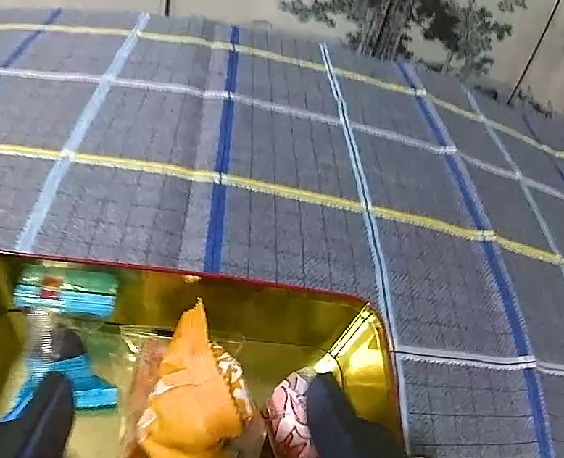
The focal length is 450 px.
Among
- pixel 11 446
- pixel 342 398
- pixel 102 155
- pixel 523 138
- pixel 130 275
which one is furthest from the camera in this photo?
pixel 523 138

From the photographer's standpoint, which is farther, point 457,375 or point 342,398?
point 457,375

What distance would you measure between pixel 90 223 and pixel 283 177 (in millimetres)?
134

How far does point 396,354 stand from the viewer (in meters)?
0.23

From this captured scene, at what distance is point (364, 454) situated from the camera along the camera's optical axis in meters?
0.08

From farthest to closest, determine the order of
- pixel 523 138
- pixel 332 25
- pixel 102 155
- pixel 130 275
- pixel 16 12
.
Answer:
pixel 332 25 > pixel 523 138 > pixel 16 12 > pixel 102 155 > pixel 130 275

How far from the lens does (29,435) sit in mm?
68

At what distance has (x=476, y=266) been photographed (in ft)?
1.00

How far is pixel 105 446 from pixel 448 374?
18.6 cm

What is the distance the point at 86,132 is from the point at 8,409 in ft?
0.67

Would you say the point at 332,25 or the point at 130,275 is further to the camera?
the point at 332,25

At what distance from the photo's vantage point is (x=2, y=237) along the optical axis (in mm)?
211

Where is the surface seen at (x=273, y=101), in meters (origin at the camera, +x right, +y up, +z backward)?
(-0.005, 0.111, -0.378)

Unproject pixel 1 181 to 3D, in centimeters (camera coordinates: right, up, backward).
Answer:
(-17.3, 3.3, -23.8)

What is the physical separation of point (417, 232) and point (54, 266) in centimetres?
24.0

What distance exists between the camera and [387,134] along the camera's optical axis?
1.295ft

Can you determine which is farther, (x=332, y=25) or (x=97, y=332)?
(x=332, y=25)

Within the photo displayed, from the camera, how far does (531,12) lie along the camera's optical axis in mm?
966

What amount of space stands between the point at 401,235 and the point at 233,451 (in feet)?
0.70

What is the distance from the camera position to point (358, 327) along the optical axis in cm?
18.9

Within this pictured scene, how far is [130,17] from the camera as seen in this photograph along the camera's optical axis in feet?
1.47

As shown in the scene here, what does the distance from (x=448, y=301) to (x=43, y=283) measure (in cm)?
23.5

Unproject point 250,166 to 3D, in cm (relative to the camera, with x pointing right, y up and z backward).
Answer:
(-2.1, 4.3, -30.7)
